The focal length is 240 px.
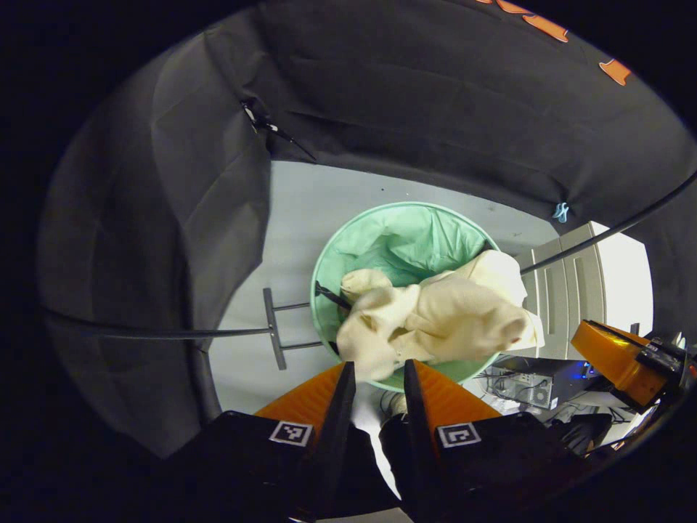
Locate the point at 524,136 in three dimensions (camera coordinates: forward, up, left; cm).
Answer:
(55.3, 54.6, -62.7)

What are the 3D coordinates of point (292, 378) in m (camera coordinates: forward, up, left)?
(0.779, -0.505, 0.232)

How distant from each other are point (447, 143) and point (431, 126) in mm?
117

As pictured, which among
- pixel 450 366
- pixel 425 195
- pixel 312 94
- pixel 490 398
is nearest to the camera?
pixel 450 366

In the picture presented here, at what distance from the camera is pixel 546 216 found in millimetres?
990

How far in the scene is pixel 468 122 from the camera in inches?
23.55

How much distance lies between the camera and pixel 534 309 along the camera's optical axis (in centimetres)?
51.7

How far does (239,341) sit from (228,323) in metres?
0.097

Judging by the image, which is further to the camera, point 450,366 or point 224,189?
point 224,189

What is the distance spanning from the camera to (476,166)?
0.815 m

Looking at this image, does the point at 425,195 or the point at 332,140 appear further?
the point at 425,195

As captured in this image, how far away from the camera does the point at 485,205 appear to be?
3.392 feet

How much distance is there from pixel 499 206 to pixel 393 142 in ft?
2.348

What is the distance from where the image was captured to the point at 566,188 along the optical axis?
2.324 feet

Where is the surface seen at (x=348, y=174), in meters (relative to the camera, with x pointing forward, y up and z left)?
(1.058, 0.477, 0.013)

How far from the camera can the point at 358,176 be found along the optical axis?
1056 millimetres

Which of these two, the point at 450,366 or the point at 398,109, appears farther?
the point at 398,109

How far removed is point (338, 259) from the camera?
1.502 feet

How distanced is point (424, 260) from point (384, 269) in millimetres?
179

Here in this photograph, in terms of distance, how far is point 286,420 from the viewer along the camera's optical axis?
0.071 meters

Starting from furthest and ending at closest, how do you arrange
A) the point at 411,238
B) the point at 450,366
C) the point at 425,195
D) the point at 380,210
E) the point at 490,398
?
the point at 425,195 > the point at 490,398 > the point at 411,238 > the point at 380,210 > the point at 450,366

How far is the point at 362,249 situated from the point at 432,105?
61.4 cm

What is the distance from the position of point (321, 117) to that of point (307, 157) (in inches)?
11.83
